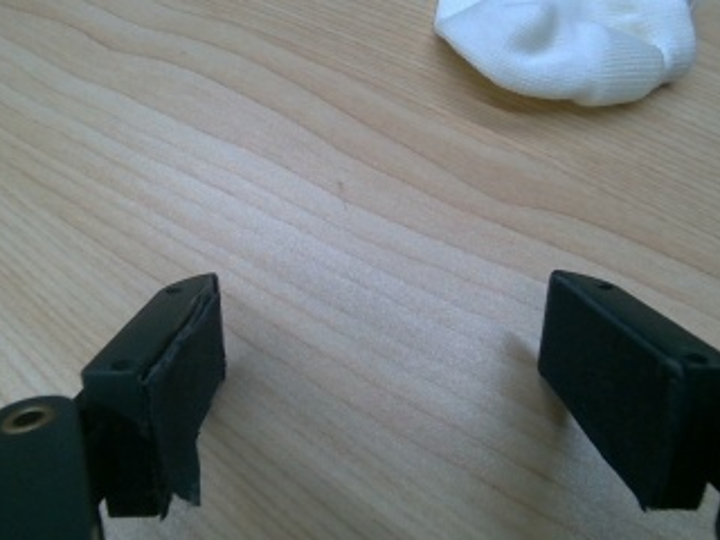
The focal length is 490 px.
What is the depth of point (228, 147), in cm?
13.9
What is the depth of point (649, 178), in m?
0.134
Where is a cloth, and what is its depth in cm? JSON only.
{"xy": [588, 50], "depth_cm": 13.5}
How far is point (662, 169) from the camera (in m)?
0.135
